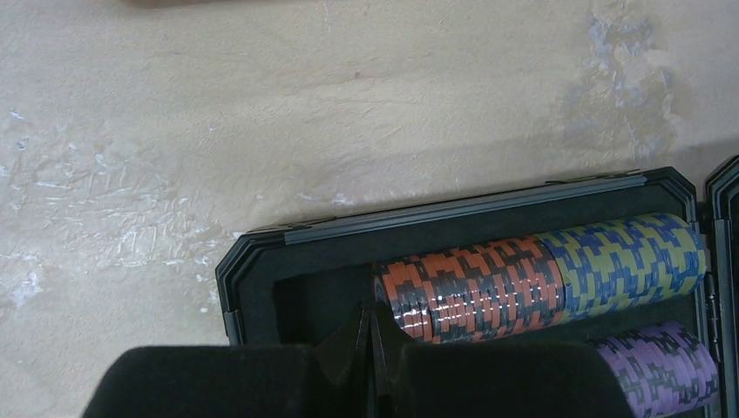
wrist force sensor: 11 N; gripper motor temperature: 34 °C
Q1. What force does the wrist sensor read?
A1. 11 N

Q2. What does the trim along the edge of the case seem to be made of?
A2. Dark metal or plastic.

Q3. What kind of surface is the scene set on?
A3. It is a pale beige surface with scuffed, worn-looking patches.

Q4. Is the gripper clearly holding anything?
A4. No, nothing that can be seen.

Q5. Let me know the depth of the blue-and-yellow roll at (627, 262). In m, please. A rough figure will do.
A5. 0.15

